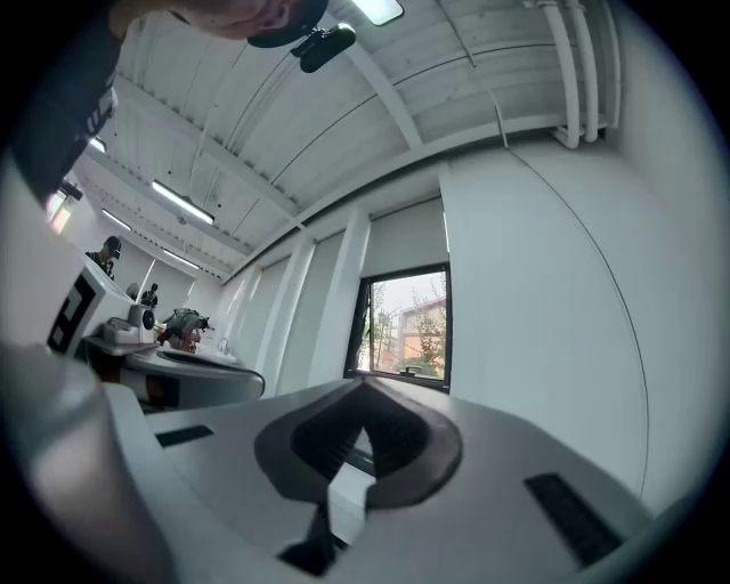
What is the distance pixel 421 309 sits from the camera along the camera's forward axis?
48.55 inches

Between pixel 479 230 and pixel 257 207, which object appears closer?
pixel 479 230

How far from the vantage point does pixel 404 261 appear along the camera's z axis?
1253 mm

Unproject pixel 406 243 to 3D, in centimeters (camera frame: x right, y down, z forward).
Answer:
(31.4, -39.7, 131.3)

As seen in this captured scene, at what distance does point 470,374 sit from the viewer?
1.823 feet

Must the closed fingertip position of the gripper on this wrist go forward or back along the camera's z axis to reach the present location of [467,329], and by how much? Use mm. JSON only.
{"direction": "forward", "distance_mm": 529}

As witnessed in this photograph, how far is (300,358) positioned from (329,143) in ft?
6.788

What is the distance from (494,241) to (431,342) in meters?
0.738

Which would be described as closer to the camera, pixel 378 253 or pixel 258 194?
pixel 378 253

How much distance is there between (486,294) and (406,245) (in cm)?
78.5

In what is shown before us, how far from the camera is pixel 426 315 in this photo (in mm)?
1200

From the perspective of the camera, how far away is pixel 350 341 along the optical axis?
4.189 ft

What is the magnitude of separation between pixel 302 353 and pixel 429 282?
4.160ft

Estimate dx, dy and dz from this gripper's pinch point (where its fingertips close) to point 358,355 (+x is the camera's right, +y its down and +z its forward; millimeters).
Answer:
(-59, 435, 1207)

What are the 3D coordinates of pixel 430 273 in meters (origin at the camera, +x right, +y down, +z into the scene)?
(0.463, -0.149, 1.204)

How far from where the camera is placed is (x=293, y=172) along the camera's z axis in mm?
1654

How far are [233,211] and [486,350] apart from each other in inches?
138.31

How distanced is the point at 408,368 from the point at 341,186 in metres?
1.761

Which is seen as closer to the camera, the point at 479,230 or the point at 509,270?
the point at 509,270

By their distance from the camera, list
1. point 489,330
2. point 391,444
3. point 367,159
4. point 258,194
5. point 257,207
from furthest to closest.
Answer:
point 257,207
point 258,194
point 367,159
point 489,330
point 391,444

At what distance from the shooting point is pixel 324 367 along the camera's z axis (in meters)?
1.072

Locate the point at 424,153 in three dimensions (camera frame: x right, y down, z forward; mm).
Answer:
(464, -1125, 1115)

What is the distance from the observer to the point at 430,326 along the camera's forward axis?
115.0 centimetres

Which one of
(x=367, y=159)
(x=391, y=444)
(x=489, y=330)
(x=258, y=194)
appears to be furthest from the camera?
(x=258, y=194)

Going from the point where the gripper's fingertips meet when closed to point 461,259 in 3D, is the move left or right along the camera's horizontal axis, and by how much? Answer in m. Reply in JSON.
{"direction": "right", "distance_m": 0.469}

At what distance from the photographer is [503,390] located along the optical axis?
1.520ft

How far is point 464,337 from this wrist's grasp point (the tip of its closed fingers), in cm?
66.9
